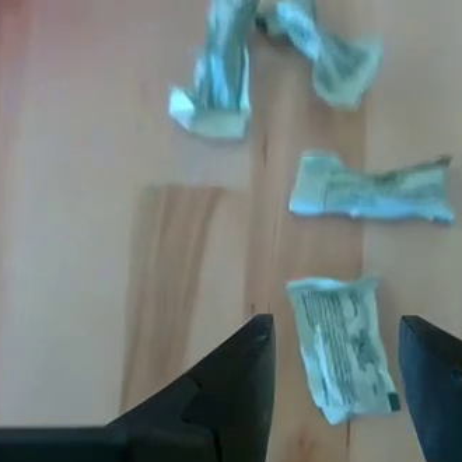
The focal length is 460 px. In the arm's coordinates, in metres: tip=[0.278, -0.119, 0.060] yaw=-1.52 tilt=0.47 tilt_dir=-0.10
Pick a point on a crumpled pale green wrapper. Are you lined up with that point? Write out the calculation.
Crumpled pale green wrapper: pixel (339, 345)
Where the gripper would land: (314, 326)
Error right in the image ≈ 0.010 m
Error up in the image ≈ -0.007 m
Image right, in the arm's axes = (cos(yaw), sin(yaw)) = (cos(-1.52), sin(-1.52)) = (0.051, -0.999)
Image up, in the arm's axes = (-sin(yaw), cos(yaw)) = (0.999, 0.051)
Move = error right · image right + error up · image up = 0.010 · (0.051, -0.999) + (-0.007) · (0.999, 0.051) = (-0.006, -0.010) m
Target = tip + move = (0.278, -0.119) + (-0.006, -0.010) = (0.272, -0.129) m
Distance to move = √((-0.006)² + (-0.010)²) = 0.012 m
Lined up (within 0.02 m)? 0.012 < 0.02, so yes
